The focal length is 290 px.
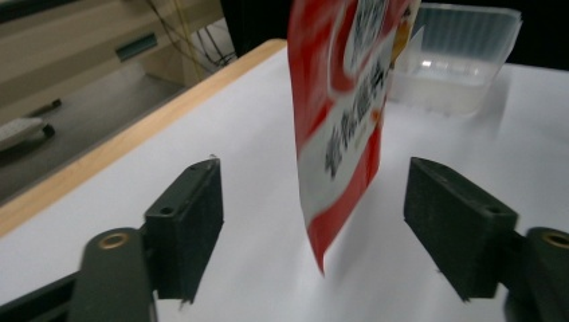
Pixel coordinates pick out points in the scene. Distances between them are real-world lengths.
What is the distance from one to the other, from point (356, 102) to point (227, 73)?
1.522ft

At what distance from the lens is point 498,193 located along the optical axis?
285 mm

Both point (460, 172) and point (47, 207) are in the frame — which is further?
point (47, 207)

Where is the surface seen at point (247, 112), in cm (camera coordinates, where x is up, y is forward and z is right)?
(7.3, 43.8, -5.4)

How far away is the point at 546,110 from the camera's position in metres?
0.366

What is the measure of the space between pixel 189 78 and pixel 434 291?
1717 mm

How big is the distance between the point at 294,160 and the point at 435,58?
316mm

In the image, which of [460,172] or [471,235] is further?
[460,172]

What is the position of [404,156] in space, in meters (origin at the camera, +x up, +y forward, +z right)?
(0.004, 0.337, 0.141)

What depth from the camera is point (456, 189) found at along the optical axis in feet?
0.255

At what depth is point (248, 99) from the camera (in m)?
0.463

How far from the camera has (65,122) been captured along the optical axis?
1.606 m

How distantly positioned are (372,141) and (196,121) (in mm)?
293

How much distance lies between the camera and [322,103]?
0.447 ft

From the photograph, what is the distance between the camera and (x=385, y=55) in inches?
7.64

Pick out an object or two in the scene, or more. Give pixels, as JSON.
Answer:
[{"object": "clear tub", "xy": [458, 61]}]

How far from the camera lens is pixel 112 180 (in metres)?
0.361

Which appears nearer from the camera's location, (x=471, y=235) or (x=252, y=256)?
(x=471, y=235)
